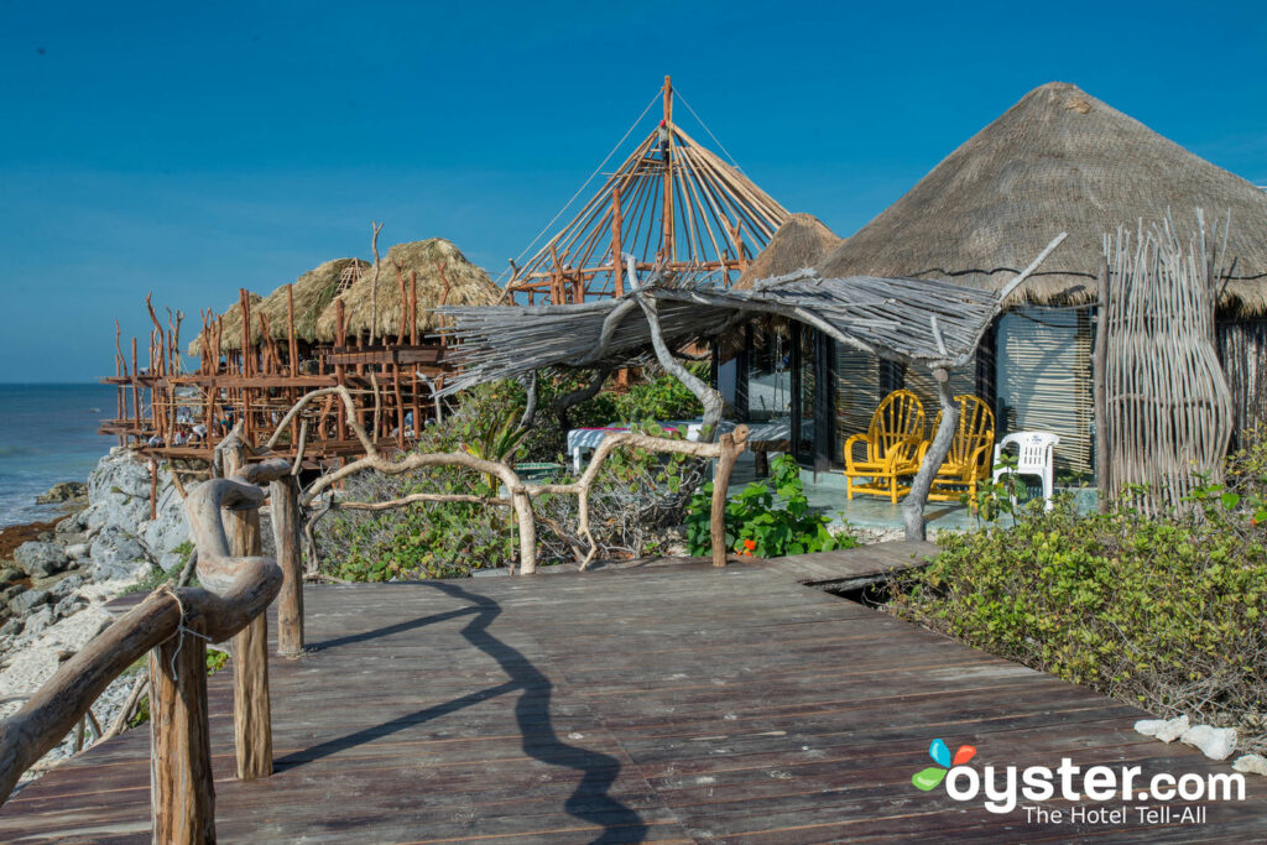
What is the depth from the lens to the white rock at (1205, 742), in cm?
269.1
